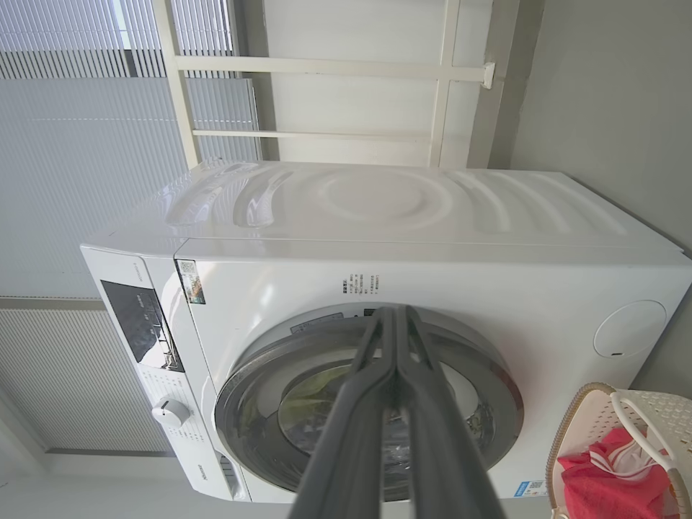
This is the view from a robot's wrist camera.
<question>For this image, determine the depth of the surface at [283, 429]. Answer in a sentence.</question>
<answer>Along the camera's viewing axis, the surface at [283, 429] is 57.4 cm out.</answer>
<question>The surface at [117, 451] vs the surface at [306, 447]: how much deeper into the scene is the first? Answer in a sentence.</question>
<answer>How much farther the surface at [117, 451] is than the surface at [306, 447] from the camera: 141.0 cm.</answer>
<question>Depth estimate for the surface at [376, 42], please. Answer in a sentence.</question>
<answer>The surface at [376, 42] has a depth from the camera of 96.0 cm.</answer>
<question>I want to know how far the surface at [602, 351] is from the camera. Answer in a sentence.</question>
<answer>The estimated depth of the surface at [602, 351] from the camera is 45.1 cm.</answer>
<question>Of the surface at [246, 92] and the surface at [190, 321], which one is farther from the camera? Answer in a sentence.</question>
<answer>Between the surface at [246, 92] and the surface at [190, 321], the one that lies farther from the camera is the surface at [246, 92].</answer>
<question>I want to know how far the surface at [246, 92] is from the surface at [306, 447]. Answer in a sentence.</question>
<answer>In the real scene, the surface at [246, 92] and the surface at [306, 447] are separated by 94.5 cm, point to point.</answer>
